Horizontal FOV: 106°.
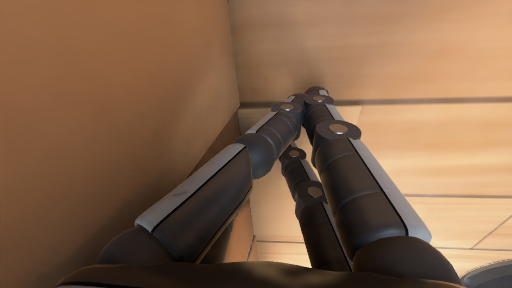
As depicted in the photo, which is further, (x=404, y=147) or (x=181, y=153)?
(x=404, y=147)

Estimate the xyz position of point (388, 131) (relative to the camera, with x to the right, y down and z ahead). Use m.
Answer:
(0.103, -0.010, 0.151)

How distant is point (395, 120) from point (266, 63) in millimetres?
105

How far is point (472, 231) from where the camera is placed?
22.1 centimetres

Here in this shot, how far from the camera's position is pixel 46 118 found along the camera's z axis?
1.48 inches

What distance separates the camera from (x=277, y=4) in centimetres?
10.8

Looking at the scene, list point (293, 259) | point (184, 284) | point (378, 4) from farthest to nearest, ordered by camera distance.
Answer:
point (293, 259) > point (378, 4) > point (184, 284)

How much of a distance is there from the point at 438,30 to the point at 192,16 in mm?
133

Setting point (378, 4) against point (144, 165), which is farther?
point (378, 4)

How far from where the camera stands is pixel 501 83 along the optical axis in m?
0.12

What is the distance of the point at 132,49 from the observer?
5.4 centimetres

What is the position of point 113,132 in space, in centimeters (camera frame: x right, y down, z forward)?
(-3.7, -0.3, 5.1)

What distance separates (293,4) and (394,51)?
67 millimetres

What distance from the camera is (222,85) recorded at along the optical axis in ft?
0.36

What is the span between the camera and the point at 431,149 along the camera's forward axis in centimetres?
15.8

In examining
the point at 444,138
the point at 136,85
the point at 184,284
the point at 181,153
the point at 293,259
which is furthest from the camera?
the point at 293,259

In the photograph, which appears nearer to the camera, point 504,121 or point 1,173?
point 1,173

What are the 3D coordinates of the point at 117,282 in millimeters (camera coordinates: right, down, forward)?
(-23, 23, 33)

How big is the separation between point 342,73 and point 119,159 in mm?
130

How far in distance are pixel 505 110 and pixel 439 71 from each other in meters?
0.06

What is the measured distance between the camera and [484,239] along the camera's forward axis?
0.23m

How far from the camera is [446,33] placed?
11.1 cm

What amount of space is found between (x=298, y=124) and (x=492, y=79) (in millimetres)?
135
